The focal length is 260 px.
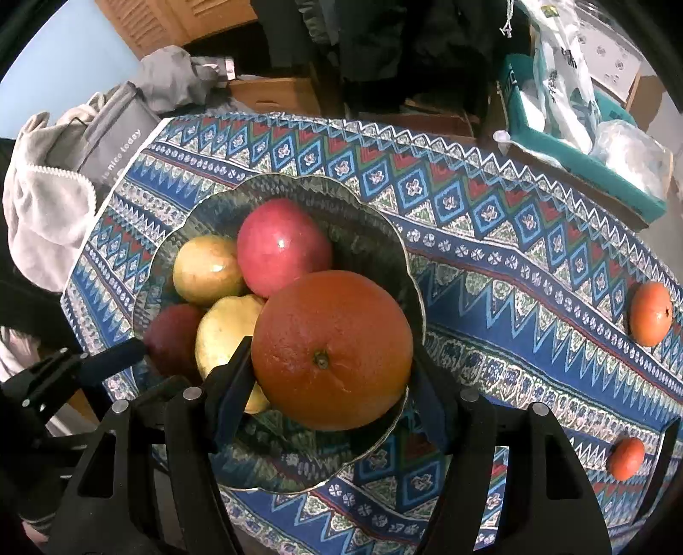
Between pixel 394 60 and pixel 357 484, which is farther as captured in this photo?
pixel 394 60

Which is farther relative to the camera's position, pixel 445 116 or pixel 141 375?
pixel 445 116

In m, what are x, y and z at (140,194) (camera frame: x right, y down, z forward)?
(-0.289, -0.125, 0.311)

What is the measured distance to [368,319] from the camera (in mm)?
87

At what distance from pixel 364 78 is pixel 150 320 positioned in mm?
466

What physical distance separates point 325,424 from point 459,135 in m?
0.617

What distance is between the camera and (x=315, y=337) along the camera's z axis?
0.083m

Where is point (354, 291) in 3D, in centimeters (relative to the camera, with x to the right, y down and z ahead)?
(0.8, 0.5, 9.4)

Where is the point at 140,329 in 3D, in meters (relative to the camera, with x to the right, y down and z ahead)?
(-0.174, 0.049, 0.192)

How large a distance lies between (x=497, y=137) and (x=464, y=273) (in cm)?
26.5

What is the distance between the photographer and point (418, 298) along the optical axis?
138 mm

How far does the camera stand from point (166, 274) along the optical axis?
0.218 metres

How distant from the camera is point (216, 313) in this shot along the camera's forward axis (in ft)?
0.511

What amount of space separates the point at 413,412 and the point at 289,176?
199 millimetres

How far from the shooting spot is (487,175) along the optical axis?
192 mm

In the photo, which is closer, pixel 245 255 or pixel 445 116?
pixel 245 255

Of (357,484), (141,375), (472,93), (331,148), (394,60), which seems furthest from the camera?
(472,93)

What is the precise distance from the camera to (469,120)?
0.478m

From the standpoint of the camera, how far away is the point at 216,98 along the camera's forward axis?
0.634 metres

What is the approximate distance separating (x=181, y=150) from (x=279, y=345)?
35.8cm

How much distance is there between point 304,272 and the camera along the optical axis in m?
0.167

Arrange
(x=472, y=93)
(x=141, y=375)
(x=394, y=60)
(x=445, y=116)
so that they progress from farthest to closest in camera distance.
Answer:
1. (x=445, y=116)
2. (x=472, y=93)
3. (x=394, y=60)
4. (x=141, y=375)

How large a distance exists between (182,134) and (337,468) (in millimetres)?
428
